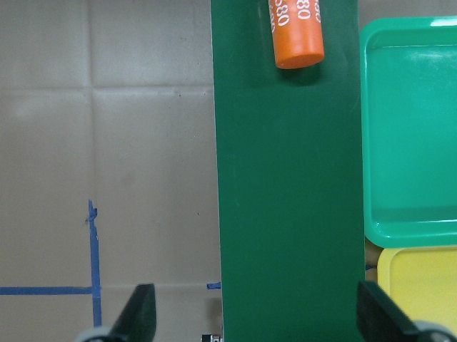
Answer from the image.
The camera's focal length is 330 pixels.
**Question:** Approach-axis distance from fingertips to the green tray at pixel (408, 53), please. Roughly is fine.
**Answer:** ~257 millimeters

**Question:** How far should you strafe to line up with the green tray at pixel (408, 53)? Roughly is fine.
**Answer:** 205 millimeters right

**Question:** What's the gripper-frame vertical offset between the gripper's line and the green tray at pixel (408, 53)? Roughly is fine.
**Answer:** 179 millimeters up

